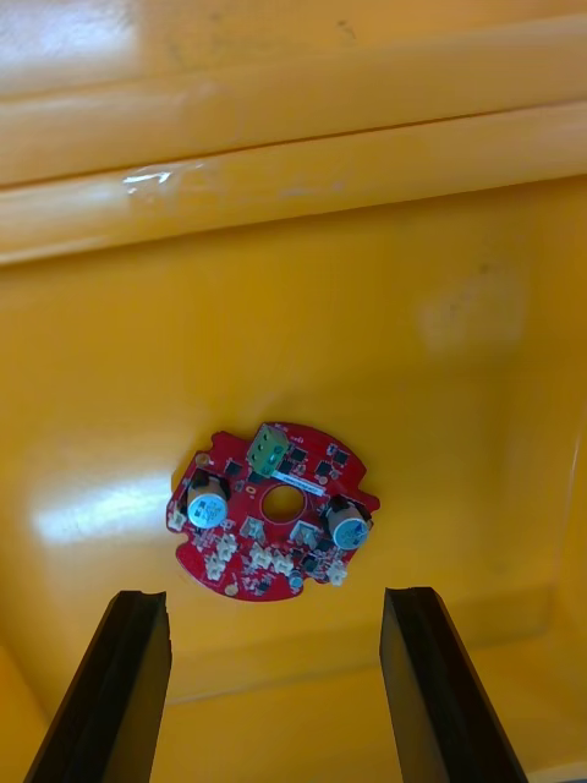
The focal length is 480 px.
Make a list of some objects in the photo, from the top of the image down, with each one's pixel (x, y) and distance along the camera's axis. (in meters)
yellow plastic bin: [361, 222], 0.171 m
red circuit board: [272, 560], 0.217 m

